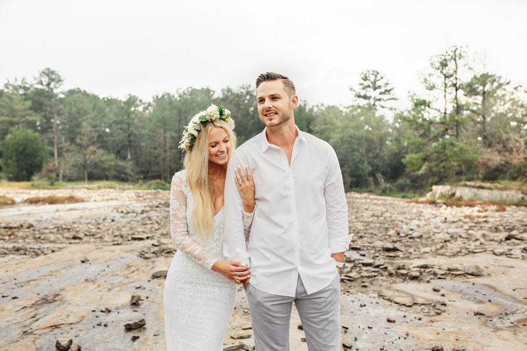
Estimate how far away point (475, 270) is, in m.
6.707
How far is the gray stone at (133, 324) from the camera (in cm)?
459.0
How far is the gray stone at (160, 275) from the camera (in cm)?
686.3
